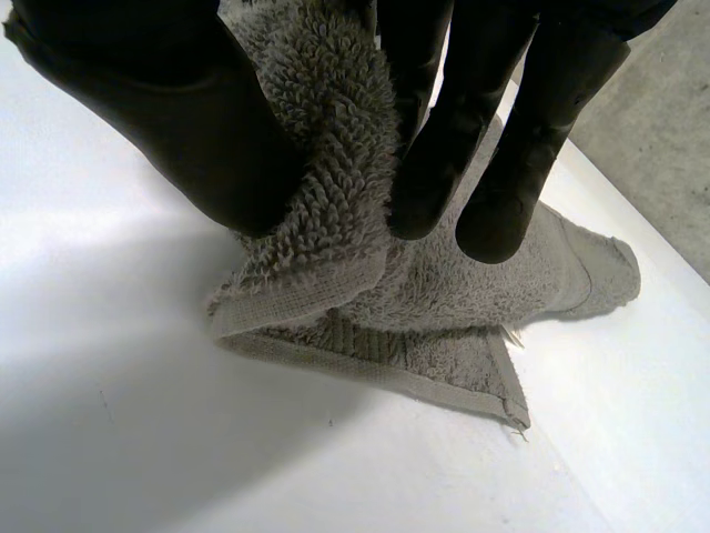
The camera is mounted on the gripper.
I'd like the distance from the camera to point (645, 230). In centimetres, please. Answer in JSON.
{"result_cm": 57.4}
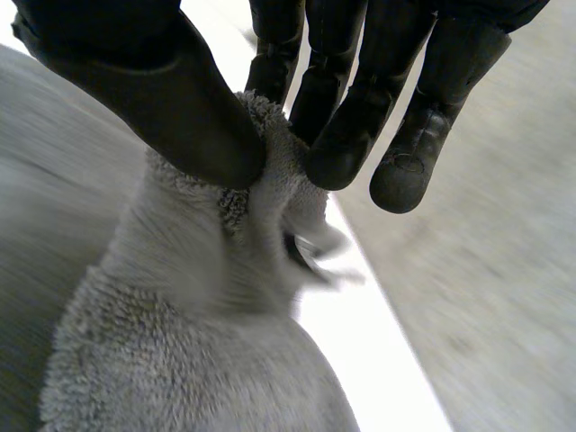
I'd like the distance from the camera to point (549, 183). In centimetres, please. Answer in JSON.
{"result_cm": 50.1}
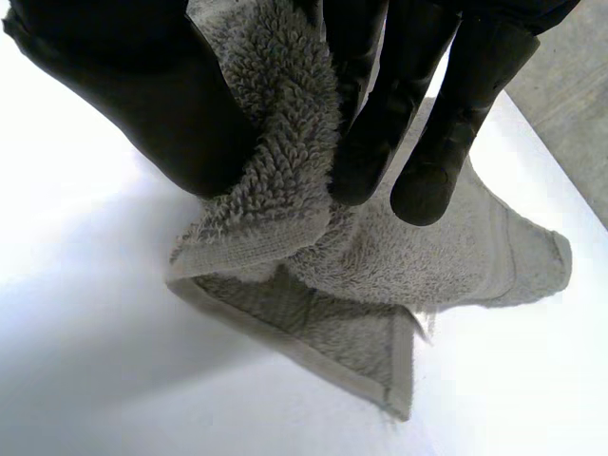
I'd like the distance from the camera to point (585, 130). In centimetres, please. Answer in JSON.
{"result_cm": 56.8}
